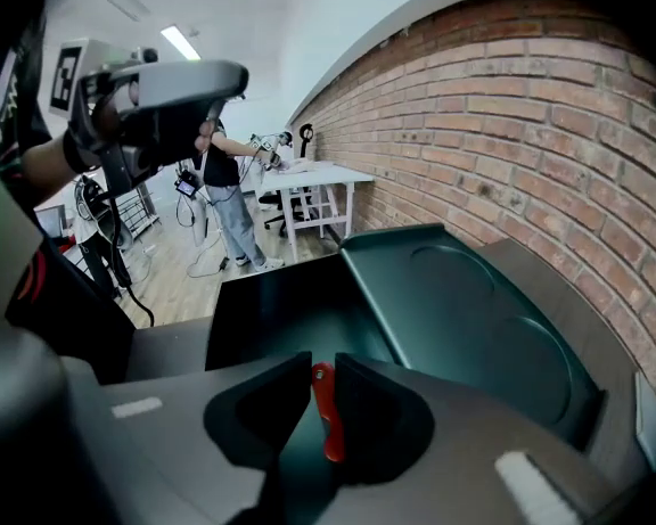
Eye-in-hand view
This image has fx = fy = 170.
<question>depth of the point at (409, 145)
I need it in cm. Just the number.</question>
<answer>58.8</answer>
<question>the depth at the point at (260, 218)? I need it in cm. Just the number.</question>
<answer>240.9</answer>
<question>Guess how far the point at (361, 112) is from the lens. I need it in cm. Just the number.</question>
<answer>80.5</answer>
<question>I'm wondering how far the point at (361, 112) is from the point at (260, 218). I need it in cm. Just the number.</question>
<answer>201.5</answer>
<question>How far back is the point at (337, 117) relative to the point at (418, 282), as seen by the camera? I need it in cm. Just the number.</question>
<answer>96.6</answer>
